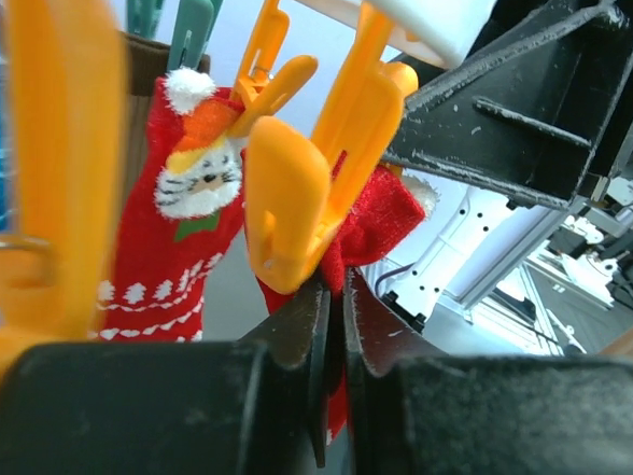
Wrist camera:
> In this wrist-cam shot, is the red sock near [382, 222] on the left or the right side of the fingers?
Right.
